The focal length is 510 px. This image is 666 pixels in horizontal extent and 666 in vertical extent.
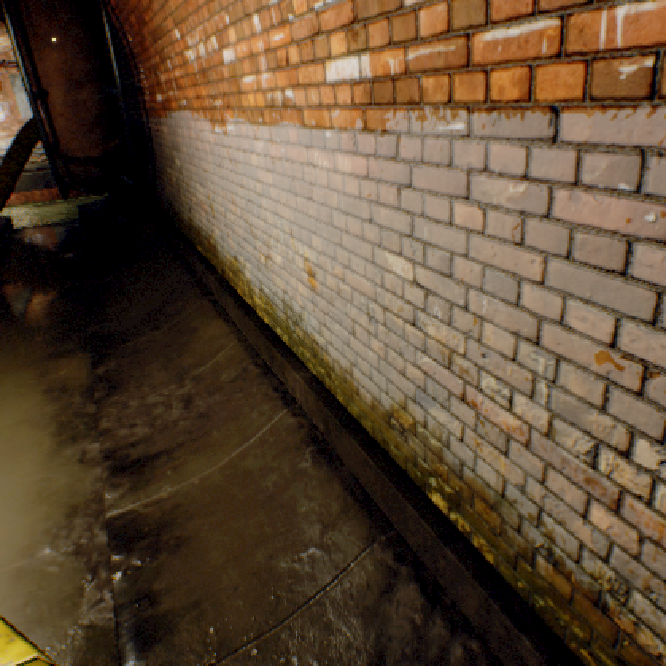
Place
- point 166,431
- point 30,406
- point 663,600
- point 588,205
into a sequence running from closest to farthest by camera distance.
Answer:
1. point 588,205
2. point 663,600
3. point 166,431
4. point 30,406

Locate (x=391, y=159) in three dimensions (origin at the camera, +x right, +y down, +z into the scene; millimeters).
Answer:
(218, -648, 1892)

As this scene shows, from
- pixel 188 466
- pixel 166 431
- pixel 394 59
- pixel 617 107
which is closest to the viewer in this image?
pixel 617 107

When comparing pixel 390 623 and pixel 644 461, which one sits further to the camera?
pixel 390 623

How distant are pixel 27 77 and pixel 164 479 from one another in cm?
554

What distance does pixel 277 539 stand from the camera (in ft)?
9.06

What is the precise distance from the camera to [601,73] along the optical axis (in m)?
1.08

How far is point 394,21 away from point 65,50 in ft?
20.5

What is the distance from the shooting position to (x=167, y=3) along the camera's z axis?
13.5 feet

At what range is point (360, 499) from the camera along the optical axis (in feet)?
8.83

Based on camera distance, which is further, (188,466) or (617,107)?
(188,466)

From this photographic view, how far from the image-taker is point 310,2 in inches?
81.6

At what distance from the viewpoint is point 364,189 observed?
214 cm

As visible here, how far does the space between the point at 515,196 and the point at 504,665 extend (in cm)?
168

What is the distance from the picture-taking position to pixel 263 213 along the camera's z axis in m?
3.55

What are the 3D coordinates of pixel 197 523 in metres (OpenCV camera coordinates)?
(-0.81, 1.13, 3.03)

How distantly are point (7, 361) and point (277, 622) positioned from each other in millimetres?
4701

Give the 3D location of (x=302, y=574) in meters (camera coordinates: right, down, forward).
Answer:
(-0.15, 1.19, 2.54)

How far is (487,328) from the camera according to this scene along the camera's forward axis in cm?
166

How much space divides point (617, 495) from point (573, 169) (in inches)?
33.3

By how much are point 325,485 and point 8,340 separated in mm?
5068

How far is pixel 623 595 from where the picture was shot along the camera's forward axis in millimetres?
1438

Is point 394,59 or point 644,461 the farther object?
point 394,59
